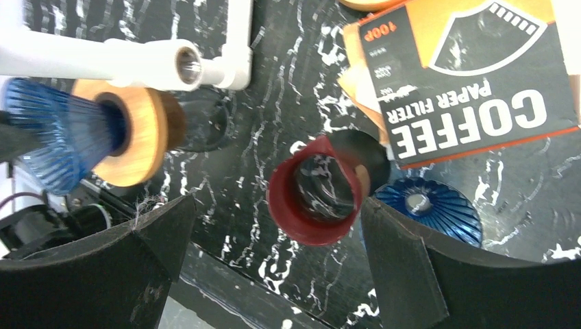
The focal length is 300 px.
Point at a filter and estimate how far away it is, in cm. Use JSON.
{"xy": [77, 126], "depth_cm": 22.4}
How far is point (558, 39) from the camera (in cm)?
20.6
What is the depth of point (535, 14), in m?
0.21
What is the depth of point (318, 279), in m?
0.39
